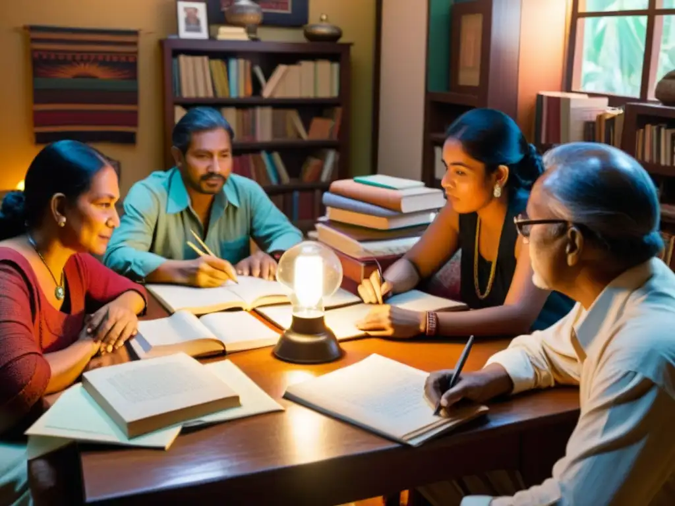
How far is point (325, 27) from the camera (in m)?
4.668
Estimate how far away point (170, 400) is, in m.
1.337
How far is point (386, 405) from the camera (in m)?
1.382
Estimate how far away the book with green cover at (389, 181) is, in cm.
228.7
